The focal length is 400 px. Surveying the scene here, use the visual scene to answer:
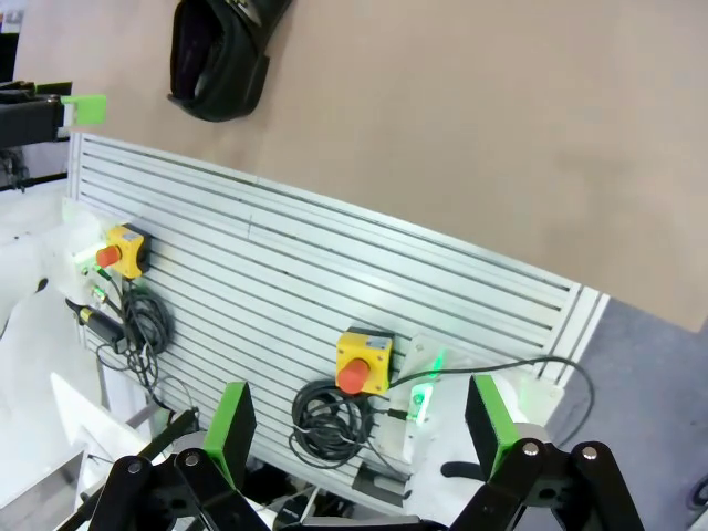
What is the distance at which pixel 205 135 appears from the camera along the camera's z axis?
43.6cm

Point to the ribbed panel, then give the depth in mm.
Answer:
(333, 288), 599 mm

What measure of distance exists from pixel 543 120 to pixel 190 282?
622 mm

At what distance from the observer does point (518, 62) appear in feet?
1.005

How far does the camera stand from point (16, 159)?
6.723 ft

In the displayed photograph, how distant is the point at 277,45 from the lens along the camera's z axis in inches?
14.66

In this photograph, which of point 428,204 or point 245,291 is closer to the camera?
point 428,204

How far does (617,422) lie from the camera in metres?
1.252

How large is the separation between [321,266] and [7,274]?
0.567 metres

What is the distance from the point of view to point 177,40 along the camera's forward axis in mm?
317

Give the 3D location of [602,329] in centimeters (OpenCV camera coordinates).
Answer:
(84.5, 19.1, 118.1)

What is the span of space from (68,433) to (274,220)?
1.046 metres

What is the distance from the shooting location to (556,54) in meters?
0.292

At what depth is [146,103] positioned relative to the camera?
1.471 ft

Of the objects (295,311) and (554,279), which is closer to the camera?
(554,279)

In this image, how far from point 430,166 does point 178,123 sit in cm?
31.1

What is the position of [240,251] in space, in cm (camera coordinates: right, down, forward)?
(-18.5, -3.5, 63.6)

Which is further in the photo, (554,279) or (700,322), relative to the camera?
(554,279)
